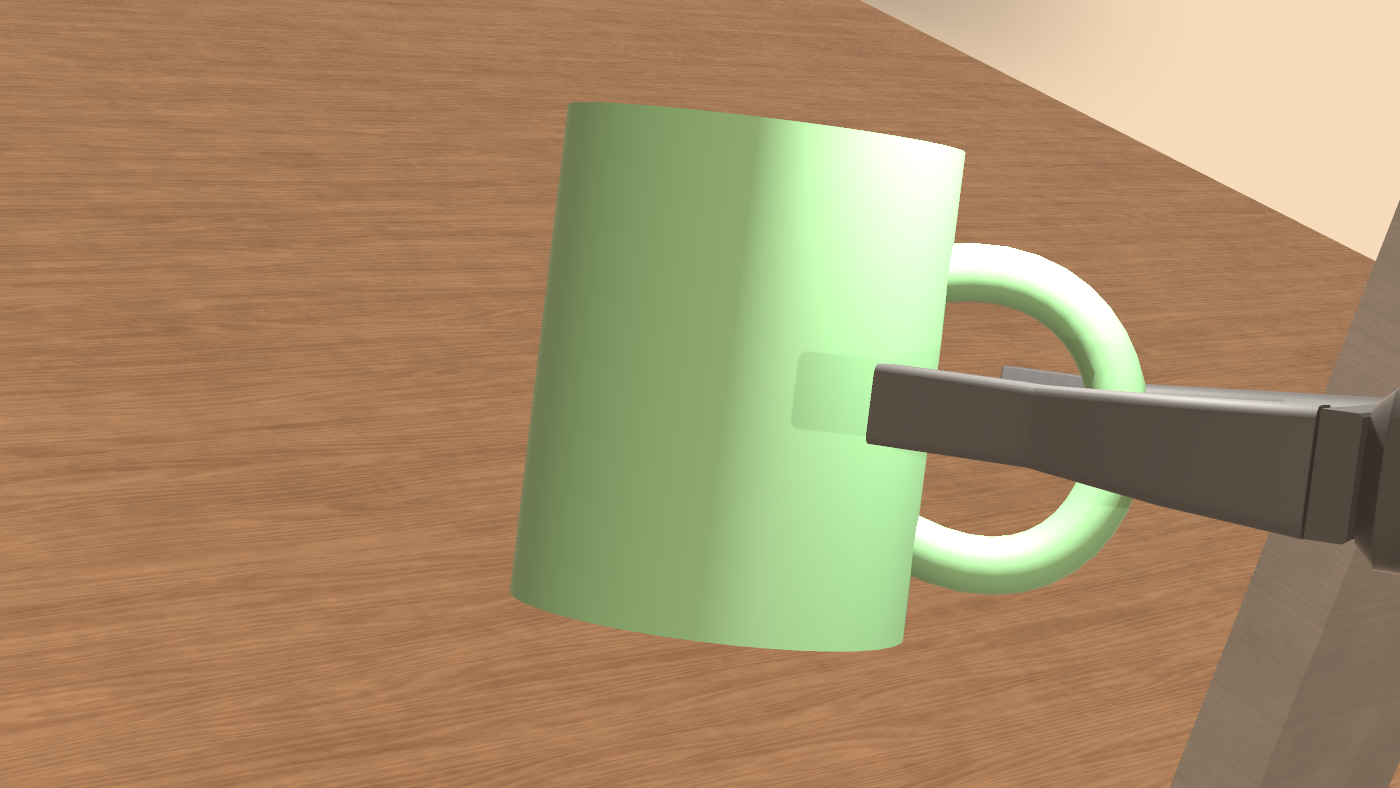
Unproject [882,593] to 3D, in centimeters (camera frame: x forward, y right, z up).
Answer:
(42.5, 3.0, -3.3)

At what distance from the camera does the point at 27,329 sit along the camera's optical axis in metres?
2.939

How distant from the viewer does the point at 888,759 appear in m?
2.555

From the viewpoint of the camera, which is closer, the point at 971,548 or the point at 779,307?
the point at 779,307

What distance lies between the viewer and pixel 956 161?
1.406ft

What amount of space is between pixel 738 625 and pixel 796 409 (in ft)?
0.116

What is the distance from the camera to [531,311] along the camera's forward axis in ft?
11.269

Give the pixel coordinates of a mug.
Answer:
(763, 382)

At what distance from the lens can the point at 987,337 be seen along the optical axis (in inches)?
151.92

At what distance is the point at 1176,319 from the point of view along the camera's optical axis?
4211 millimetres

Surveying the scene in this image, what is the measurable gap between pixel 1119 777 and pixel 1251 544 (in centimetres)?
79.4

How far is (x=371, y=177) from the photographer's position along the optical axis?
3.763 metres

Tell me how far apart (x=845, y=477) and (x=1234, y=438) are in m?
0.082

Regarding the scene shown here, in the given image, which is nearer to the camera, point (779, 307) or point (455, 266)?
point (779, 307)

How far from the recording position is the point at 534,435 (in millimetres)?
433

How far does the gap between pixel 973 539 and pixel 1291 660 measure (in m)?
0.960

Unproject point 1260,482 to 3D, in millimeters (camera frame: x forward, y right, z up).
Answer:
(348, 75, -12)

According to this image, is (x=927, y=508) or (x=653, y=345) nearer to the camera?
(x=653, y=345)
